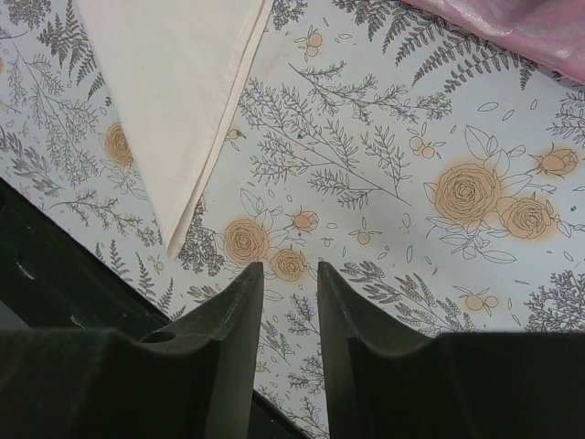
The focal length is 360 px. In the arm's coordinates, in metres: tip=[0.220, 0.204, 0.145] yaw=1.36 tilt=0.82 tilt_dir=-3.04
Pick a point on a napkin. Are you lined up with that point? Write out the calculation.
Napkin: pixel (175, 58)
Where the gripper would land, going straight down: (345, 232)
Gap right in the image: about -0.142 m
Gap up in the image: about 0.139 m
Image right, in the arm's axes = (cos(yaw), sin(yaw)) = (cos(1.36), sin(1.36)) = (0.209, 0.978)
Image up, in the arm's axes = (-sin(yaw), cos(yaw)) = (-0.978, 0.209)
Move = gap right * image right + gap up * image up = -0.142 * (0.209, 0.978) + 0.139 * (-0.978, 0.209) = (-0.166, -0.110) m
Goal = tip + move = (0.220, 0.204) + (-0.166, -0.110) = (0.054, 0.094) m
Distance to move = sqrt((-0.166)^2 + (-0.110)^2) = 0.199 m
Lined up (within 0.02 m)? 0.199 >= 0.02, so no
